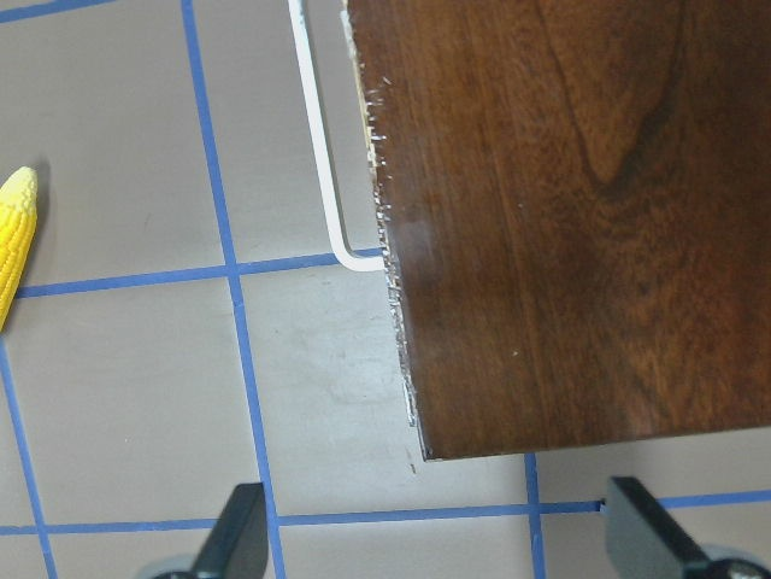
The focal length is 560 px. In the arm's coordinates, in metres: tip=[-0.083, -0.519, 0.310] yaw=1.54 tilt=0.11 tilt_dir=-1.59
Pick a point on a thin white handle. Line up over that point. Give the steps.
Thin white handle: at (317, 145)
Spot straight below the gripper: (441, 387)
Error right in the image ≈ -0.105 m
Error up in the image ≈ 0.144 m
Image right, in the arm's axes = (cos(yaw), sin(yaw)) = (cos(1.54), sin(1.54)) = (0.031, 1.000)
Image up, in the arm's axes = (-sin(yaw), cos(yaw)) = (-1.000, 0.031)
Move = error right × image right + error up × image up = -0.105 × (0.031, 1.000) + 0.144 × (-1.000, 0.031) = (-0.147, -0.101) m
Goal = tip + move = (-0.083, -0.519) + (-0.147, -0.101) = (-0.230, -0.620) m
Distance to move = √((-0.147)² + (-0.101)²) = 0.178 m
Lined up before the move (within 0.02 m)? 0.178 ≥ 0.02, so no
